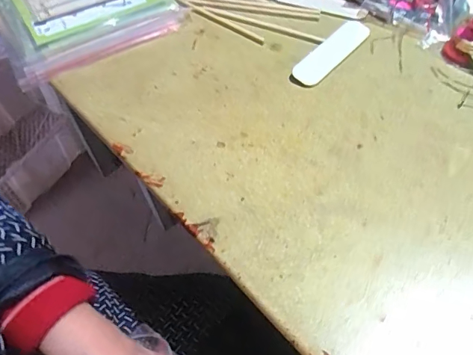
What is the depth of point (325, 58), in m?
0.42
